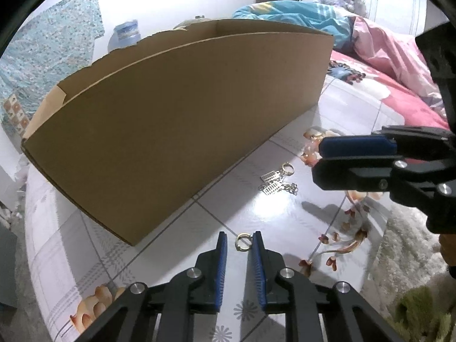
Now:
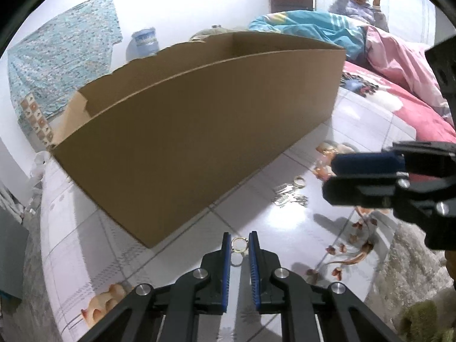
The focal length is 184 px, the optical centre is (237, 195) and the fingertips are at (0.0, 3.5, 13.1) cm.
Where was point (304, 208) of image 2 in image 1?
[293, 196]
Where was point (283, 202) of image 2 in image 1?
[272, 190]
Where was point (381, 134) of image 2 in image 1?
[370, 121]
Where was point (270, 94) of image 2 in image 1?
[256, 77]
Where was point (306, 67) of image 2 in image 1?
[294, 51]
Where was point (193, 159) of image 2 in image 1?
[175, 148]
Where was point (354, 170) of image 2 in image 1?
[347, 153]
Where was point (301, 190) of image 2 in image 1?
[289, 178]
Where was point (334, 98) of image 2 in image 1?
[322, 85]
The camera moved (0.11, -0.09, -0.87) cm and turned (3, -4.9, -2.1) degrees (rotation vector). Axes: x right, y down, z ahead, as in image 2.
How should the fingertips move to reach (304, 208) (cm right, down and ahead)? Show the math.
Same point in image 1: (293, 196)
Lens distortion: small
Corrected for the turn = (293, 196) rotated by (-3, 4.9, 2.1) degrees = (311, 208)
Shift in x = 311 − 304 = 7 px, too small to triangulate
Depth ≈ 15.4 cm
Right of the camera ≈ 5.8 cm
Down from the camera ≈ 1.2 cm
From the fingertips = (right, down, depth) − fingertips = (5.8, 1.2, 15.4) − (0.0, 3.5, 13.1) = (5.8, -2.3, 2.3) cm
Between the fingers? no
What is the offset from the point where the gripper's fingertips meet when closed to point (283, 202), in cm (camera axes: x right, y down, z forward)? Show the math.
Same point in image 1: (272, 190)
Lens distortion: small
Corrected for the turn = (272, 190) rotated by (-3, 4.9, 2.1) degrees = (289, 201)
Shift in x = 289 − 283 = 6 px, too small to triangulate
Depth ≈ 15.9 cm
Right of the camera = (x − centre x) × depth ÷ focal length = (283 − 237) × 15.9 ÷ 184 = 4.0 cm
Down from the camera = (y − centre y) × depth ÷ focal length = (202 − 195) × 15.9 ÷ 184 = 0.6 cm
From the fingertips = (right, down, depth) − fingertips = (4.0, 0.6, 15.9) − (0.0, 3.5, 13.1) = (4.0, -2.9, 2.8) cm
Between the fingers? no
